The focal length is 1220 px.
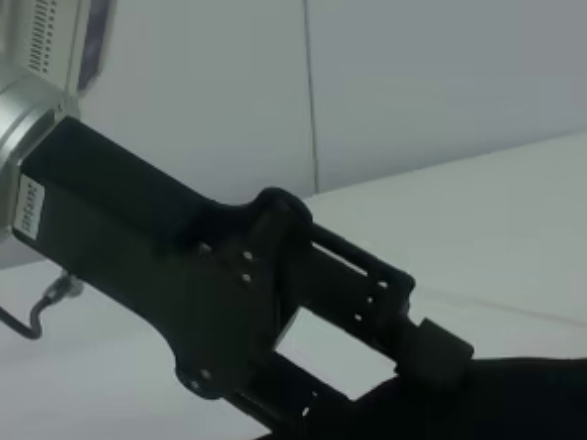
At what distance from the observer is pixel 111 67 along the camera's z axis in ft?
3.01

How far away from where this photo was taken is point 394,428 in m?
0.40

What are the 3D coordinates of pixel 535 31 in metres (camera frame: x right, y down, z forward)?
(0.228, -0.179, 1.165)

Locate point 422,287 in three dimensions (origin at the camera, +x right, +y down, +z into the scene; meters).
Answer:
(0.074, 0.039, 0.707)

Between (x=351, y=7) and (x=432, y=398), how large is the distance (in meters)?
0.68

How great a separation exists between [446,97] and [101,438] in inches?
26.65

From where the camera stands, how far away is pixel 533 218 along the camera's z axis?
862 mm

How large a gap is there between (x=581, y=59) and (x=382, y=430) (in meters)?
0.87

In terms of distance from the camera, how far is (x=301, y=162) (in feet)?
3.40

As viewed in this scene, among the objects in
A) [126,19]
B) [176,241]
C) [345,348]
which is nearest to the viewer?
[176,241]

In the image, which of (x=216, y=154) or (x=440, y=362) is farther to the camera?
(x=216, y=154)

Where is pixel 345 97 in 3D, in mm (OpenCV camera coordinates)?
(45, -105, 1052)

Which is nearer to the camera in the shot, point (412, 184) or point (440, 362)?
point (440, 362)

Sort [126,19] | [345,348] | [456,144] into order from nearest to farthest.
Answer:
[345,348]
[126,19]
[456,144]

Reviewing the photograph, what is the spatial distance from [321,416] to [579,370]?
9.0 cm

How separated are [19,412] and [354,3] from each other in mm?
590

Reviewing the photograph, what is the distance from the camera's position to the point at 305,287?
37.7 centimetres

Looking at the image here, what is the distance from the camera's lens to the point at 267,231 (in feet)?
1.20

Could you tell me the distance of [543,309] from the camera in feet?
2.12

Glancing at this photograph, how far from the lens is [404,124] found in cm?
109.6

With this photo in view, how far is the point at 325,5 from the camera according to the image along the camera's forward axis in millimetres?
1025

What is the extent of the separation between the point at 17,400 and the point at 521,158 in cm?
65.5
